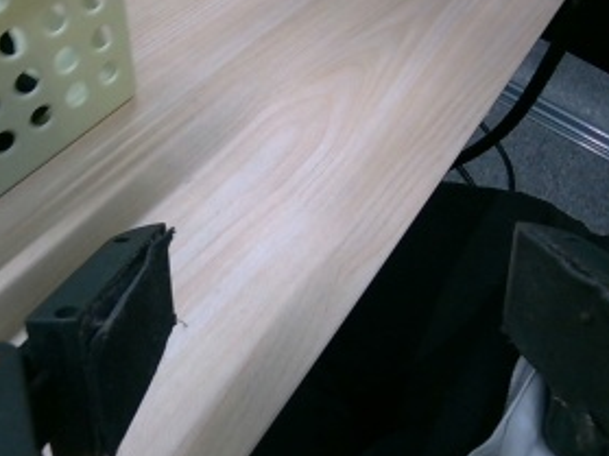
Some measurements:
| pixel (49, 22)/pixel (555, 171) farther from lens | pixel (555, 171) |
| closer one (pixel (470, 428), pixel (415, 243)) | pixel (470, 428) |
| pixel (171, 415) / pixel (415, 243) distance | 21.6 cm |
| pixel (171, 415) camera range | 13.9 cm |
| pixel (232, 5) distance to camera | 23.8 cm |
